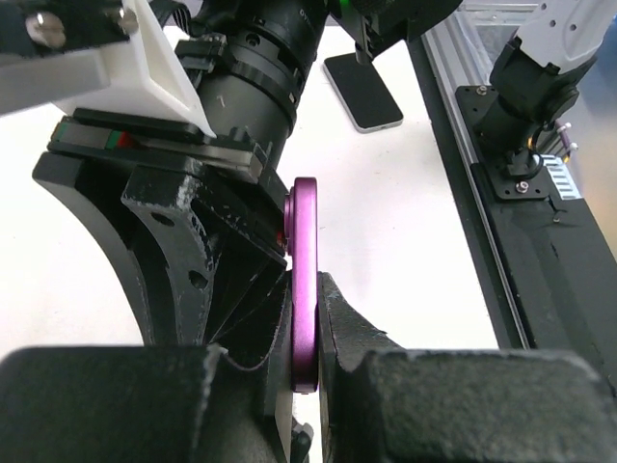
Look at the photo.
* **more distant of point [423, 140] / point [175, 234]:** point [423, 140]
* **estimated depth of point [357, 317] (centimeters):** 9.7
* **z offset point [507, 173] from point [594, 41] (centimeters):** 12.2
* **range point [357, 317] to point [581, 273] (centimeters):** 44.4
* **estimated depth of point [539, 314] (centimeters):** 40.1
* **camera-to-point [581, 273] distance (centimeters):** 42.6
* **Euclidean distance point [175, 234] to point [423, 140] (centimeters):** 45.3
